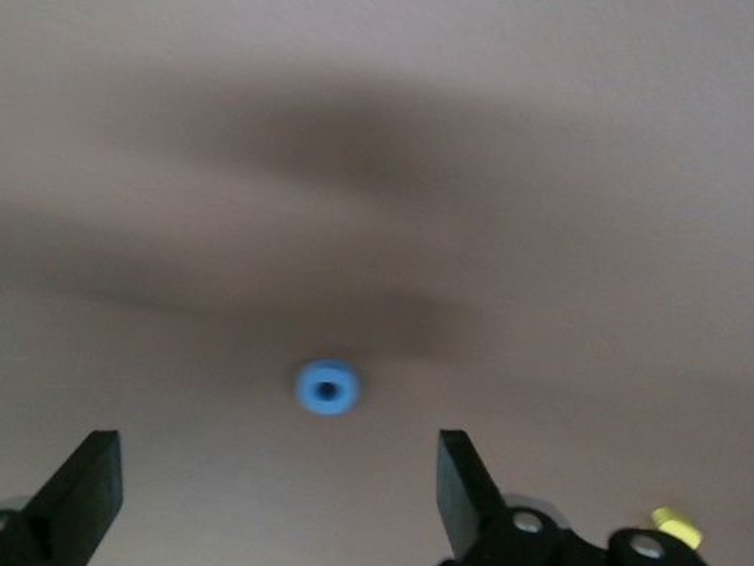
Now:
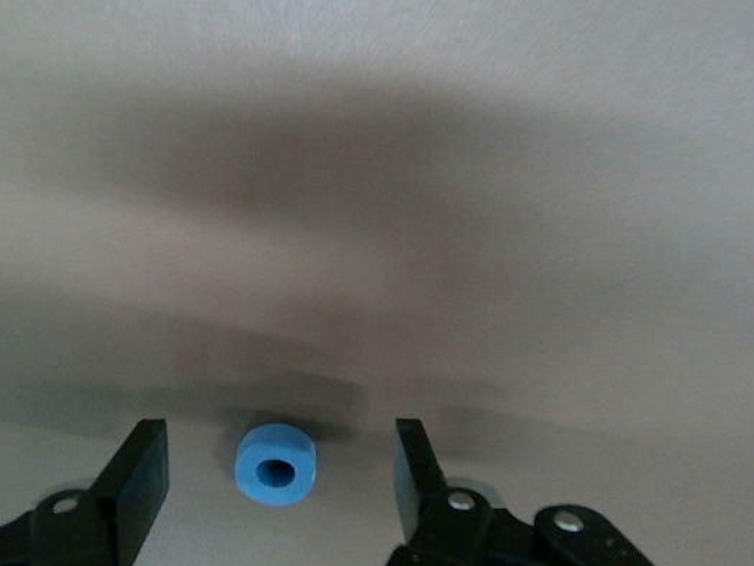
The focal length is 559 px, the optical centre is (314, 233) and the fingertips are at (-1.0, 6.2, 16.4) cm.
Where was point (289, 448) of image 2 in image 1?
[336, 374]
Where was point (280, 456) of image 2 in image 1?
[329, 379]
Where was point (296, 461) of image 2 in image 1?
[342, 383]
